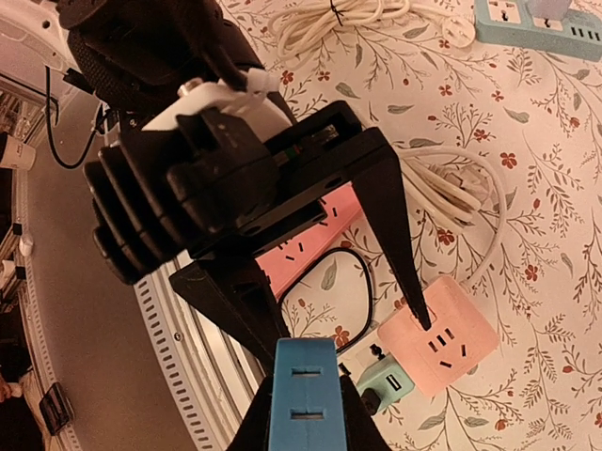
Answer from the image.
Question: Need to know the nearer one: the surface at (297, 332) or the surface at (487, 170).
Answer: Between the surface at (297, 332) and the surface at (487, 170), the lens is nearest to the surface at (487, 170).

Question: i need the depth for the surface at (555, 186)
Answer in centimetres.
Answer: From where the picture was taken, the surface at (555, 186) is about 23.2 centimeters away.

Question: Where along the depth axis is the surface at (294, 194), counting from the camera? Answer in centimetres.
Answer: Measured from the camera, the surface at (294, 194) is 12.2 centimeters away.

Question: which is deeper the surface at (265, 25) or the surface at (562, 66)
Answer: Checking the surface at (265, 25) against the surface at (562, 66), the farther from the camera turns out to be the surface at (265, 25).

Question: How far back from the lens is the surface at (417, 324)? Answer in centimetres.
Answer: In this image, the depth of the surface at (417, 324) is roughly 17.8 centimeters.

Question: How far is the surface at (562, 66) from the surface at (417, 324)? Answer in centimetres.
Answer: Between the surface at (562, 66) and the surface at (417, 324), the distance is 31.7 centimeters.

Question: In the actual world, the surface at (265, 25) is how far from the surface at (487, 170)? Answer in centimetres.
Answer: The Euclidean distance from the surface at (265, 25) to the surface at (487, 170) measures 33.4 centimeters.

